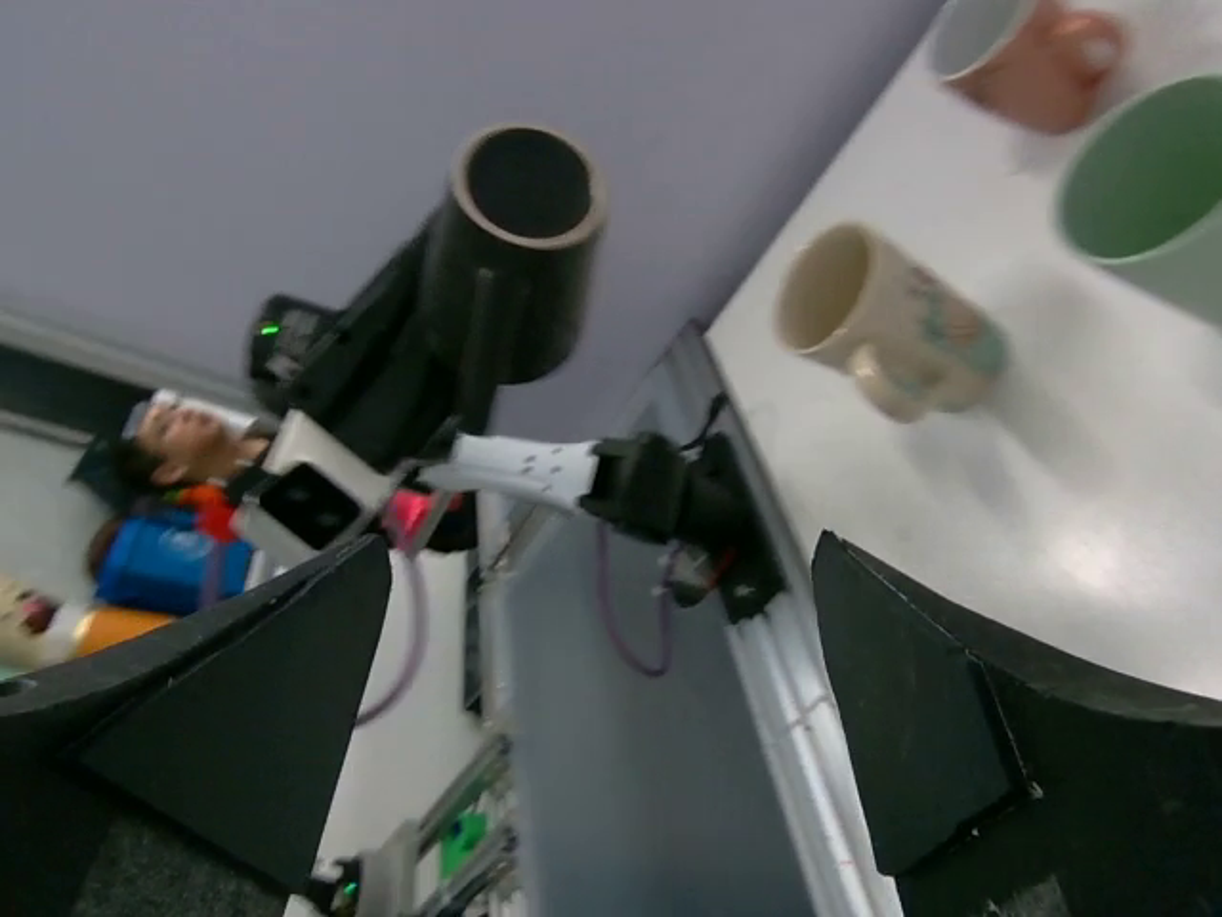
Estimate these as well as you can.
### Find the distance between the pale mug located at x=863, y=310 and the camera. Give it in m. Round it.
0.45 meters

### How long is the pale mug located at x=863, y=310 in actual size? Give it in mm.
158 millimeters

